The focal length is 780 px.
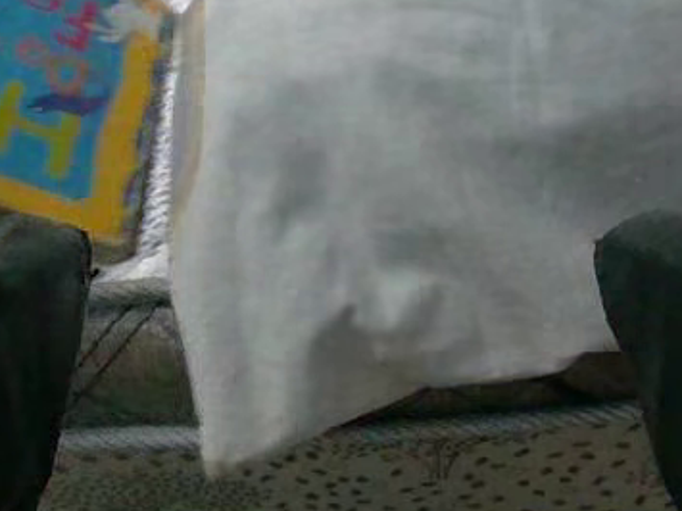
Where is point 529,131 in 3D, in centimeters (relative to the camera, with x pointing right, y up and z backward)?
(5.5, 3.7, -23.1)

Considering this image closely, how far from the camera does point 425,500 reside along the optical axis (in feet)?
1.312

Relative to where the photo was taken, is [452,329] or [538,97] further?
[452,329]

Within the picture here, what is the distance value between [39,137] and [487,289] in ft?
0.646

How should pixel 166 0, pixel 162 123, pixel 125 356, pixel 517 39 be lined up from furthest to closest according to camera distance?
pixel 166 0, pixel 162 123, pixel 125 356, pixel 517 39

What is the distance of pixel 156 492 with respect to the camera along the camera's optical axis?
0.382 m

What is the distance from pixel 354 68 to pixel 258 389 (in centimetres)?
11.3

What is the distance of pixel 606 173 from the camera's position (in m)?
0.236

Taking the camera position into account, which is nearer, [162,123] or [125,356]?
[125,356]

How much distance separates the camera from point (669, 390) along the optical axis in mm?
89

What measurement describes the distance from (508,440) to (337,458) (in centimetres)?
7.4

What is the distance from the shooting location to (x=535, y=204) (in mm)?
242

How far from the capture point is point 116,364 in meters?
0.309

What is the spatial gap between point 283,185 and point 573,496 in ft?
0.800

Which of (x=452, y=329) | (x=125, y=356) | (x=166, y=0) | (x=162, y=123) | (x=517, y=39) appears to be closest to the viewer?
(x=517, y=39)

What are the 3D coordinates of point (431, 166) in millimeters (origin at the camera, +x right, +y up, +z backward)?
(28, 27, -240)

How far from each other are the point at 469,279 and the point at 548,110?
0.194ft

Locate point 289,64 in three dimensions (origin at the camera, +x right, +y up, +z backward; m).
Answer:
(-0.016, 0.060, -0.241)

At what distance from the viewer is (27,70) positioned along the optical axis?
0.337 metres

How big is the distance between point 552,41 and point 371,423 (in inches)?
6.44

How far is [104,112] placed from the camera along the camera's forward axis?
35.1 cm

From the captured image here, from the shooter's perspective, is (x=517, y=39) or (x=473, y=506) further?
(x=473, y=506)

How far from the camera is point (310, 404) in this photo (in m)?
0.272
